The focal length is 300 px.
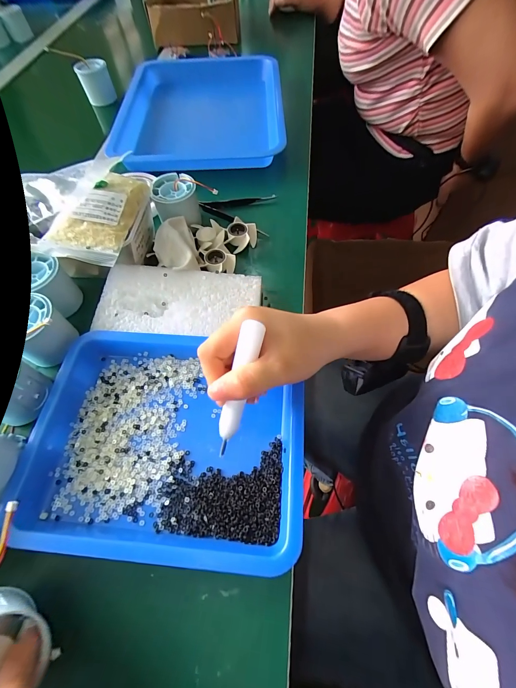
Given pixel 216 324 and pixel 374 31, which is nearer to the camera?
pixel 216 324

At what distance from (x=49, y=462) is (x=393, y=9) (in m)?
0.725

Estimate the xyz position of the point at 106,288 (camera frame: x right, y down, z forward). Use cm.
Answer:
(-15.7, -5.8, 30.9)

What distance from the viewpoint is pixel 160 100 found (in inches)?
23.82

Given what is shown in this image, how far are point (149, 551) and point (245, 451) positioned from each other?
9.4 cm

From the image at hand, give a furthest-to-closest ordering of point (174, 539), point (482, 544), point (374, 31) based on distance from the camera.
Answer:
point (374, 31) > point (174, 539) > point (482, 544)

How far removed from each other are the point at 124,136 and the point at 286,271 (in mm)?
322

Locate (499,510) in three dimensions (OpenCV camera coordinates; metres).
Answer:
(0.124, 0.086, 0.154)

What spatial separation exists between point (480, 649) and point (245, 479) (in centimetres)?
15.7

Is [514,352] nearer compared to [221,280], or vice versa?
[514,352]

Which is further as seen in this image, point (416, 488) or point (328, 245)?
point (328, 245)

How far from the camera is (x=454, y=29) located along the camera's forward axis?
403 millimetres

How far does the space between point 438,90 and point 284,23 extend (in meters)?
0.478

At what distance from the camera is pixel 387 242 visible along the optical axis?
820mm

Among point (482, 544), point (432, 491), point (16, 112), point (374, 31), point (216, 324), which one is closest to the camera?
point (482, 544)

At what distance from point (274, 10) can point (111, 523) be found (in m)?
1.084

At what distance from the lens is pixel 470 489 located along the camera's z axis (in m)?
0.171

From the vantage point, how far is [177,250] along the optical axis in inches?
12.86

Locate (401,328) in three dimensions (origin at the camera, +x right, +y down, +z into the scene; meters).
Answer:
(0.124, -0.013, 0.256)

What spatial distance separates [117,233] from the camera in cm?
29.3

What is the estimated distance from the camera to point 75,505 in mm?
237

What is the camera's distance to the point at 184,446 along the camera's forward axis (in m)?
0.255

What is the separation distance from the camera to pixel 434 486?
0.192m
